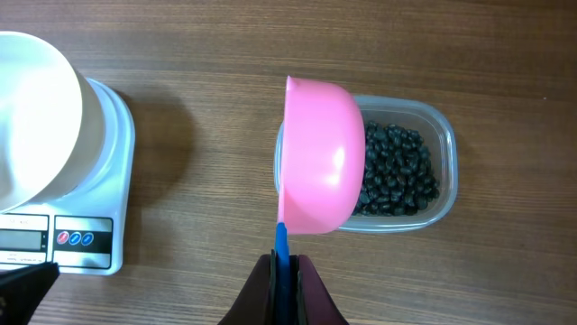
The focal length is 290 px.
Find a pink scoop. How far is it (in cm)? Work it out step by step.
Location: (323, 136)
Endpoints: (317, 233), (328, 83)
Apparent size = sqrt((328 - 317)^2 + (233 - 83)^2) = 150 px
Actual size: about 5.9 cm
Distance = focal length * actual size / apparent size = 290 * 5.9 / 150 = 11.4 cm
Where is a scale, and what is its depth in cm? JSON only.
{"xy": [65, 230], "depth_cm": 31.5}
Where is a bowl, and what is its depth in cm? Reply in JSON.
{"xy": [411, 114], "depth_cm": 27.5}
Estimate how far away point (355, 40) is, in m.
0.361
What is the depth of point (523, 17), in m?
0.357
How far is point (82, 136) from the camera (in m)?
0.252
